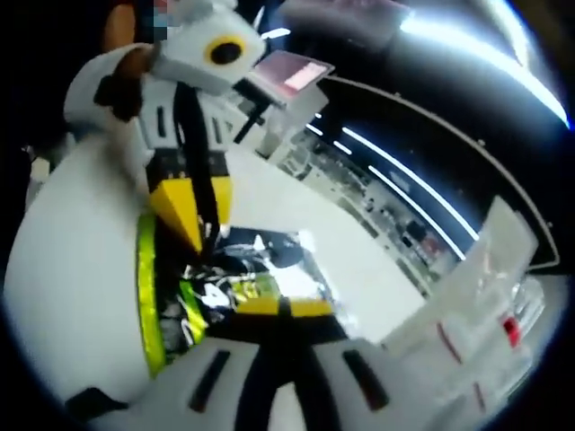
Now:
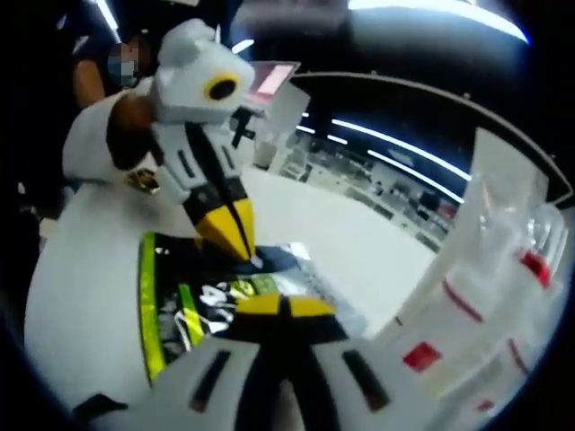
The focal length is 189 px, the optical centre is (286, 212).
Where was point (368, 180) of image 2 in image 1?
[362, 194]
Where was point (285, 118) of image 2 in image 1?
[299, 115]
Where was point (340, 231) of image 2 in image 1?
[333, 243]
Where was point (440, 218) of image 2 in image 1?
[422, 249]
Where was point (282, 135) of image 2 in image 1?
[291, 129]
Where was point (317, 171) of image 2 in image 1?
[315, 173]
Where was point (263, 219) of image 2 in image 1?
[266, 217]
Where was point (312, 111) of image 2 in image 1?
[325, 114]
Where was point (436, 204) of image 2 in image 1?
[421, 235]
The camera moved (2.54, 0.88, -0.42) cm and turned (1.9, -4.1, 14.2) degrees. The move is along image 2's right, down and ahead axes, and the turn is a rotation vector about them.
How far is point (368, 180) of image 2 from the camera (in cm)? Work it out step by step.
Match in image 1: (362, 194)
Lens distortion: too large to triangulate
Depth by eye ≈ 516.1 cm
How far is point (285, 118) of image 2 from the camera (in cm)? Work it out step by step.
Match in image 1: (299, 115)
Lens distortion: too large to triangulate
Depth by eye ≈ 433.9 cm
